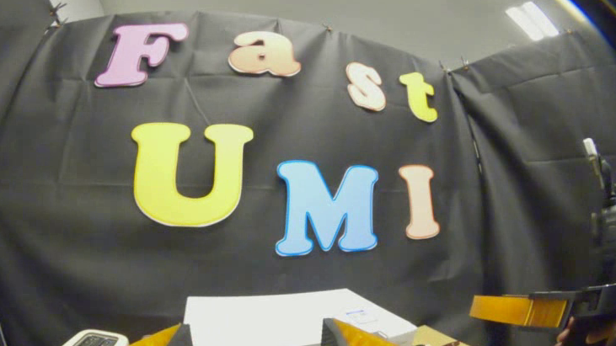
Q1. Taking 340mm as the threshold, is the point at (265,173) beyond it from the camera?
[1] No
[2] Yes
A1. 2

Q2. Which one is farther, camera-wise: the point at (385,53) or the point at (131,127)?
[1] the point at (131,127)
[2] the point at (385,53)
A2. 2

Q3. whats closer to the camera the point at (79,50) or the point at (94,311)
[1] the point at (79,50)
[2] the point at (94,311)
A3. 2

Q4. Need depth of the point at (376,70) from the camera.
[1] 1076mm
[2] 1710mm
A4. 1

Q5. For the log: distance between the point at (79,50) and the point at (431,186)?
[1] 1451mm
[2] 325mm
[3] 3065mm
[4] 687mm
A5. 1

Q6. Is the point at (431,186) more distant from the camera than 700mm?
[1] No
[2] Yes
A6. 2

